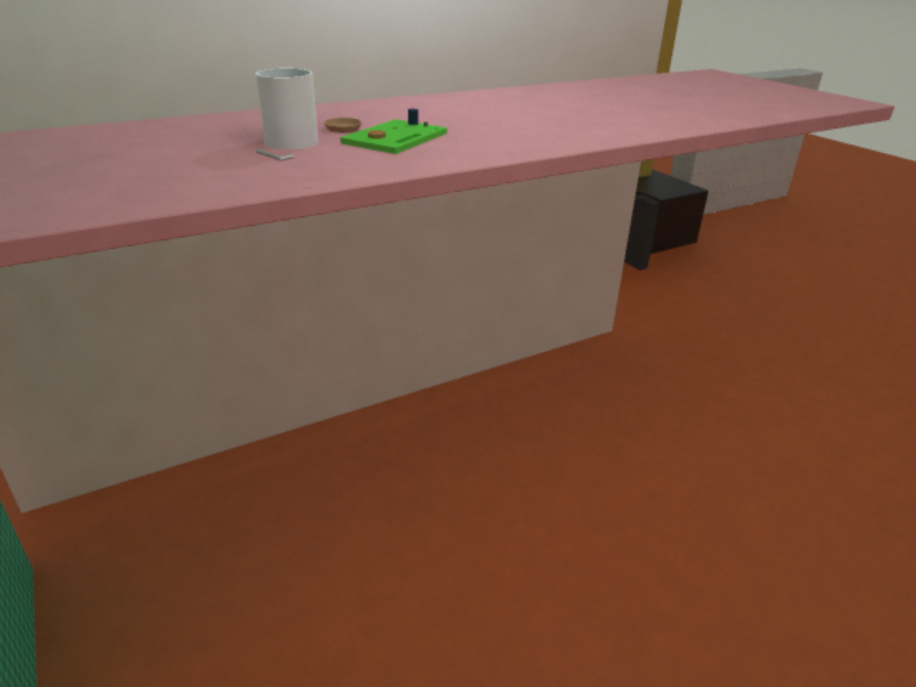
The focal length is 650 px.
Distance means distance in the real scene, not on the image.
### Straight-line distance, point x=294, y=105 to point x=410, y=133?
around 7.5 inches

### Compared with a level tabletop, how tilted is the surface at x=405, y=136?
around 3 deg

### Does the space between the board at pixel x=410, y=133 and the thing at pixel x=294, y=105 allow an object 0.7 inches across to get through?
yes

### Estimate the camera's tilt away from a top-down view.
around 58 deg

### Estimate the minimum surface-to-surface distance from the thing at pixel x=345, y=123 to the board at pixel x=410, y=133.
around 0.9 inches

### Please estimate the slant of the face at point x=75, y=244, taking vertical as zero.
around 0 deg

